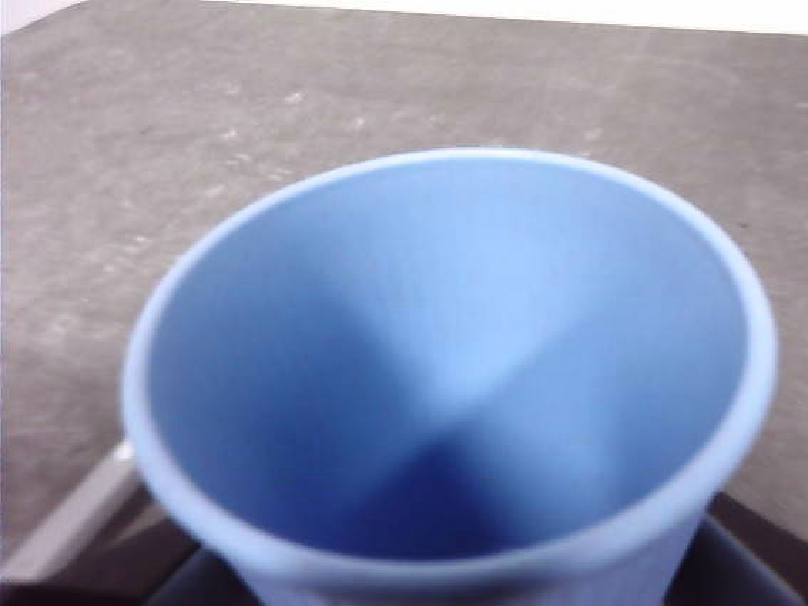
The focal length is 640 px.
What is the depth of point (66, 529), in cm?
26.2
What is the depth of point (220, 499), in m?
0.085
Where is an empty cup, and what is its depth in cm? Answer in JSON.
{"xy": [448, 371], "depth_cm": 12.9}
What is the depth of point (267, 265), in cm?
10.1
